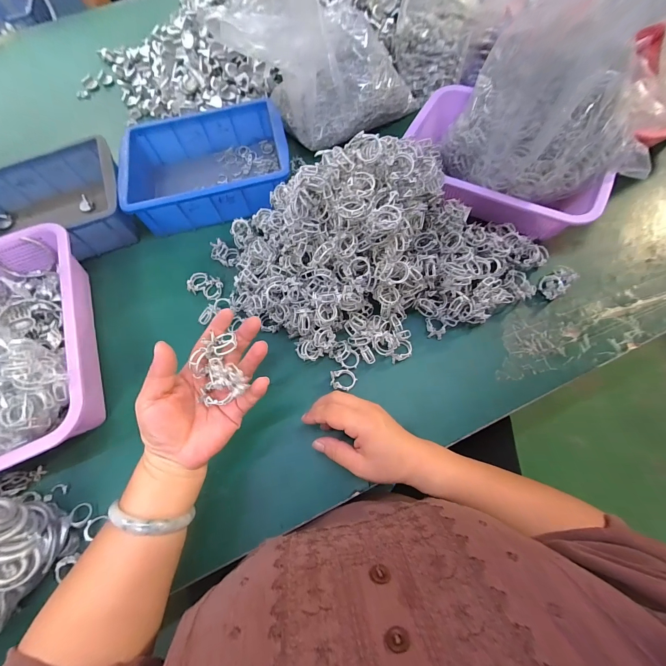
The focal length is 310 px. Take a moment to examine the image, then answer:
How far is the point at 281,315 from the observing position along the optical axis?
1.283ft

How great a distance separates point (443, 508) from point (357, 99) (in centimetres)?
55.0

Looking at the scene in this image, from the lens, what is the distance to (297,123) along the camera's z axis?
0.493 meters

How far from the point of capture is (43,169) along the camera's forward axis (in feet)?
1.594

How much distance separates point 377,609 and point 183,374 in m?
0.238

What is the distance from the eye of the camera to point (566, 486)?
1.354 metres

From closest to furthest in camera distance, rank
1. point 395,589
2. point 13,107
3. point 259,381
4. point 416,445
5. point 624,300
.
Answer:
1. point 395,589
2. point 259,381
3. point 416,445
4. point 624,300
5. point 13,107

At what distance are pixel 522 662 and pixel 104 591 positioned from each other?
0.933 feet

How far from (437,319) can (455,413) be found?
0.116 m

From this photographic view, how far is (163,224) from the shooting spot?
456 mm

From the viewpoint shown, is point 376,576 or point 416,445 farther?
point 416,445

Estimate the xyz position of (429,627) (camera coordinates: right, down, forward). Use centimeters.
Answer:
(5.6, 17.2, 17.9)

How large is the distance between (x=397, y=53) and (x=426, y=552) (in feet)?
2.371

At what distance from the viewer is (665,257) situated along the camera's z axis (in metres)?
0.400

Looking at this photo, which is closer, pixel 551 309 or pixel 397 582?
pixel 397 582

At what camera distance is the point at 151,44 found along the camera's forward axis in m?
0.625

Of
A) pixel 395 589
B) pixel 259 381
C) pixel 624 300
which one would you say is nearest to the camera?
pixel 395 589

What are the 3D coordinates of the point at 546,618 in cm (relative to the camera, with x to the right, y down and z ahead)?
(12.2, 16.4, 17.6)

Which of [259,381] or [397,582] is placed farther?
[259,381]

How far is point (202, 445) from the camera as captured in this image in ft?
0.900

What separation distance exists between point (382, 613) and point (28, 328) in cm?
50.0

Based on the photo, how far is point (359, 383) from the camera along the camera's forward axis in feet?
1.243

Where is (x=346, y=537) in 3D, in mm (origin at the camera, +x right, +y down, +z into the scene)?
(11, 161, 242)
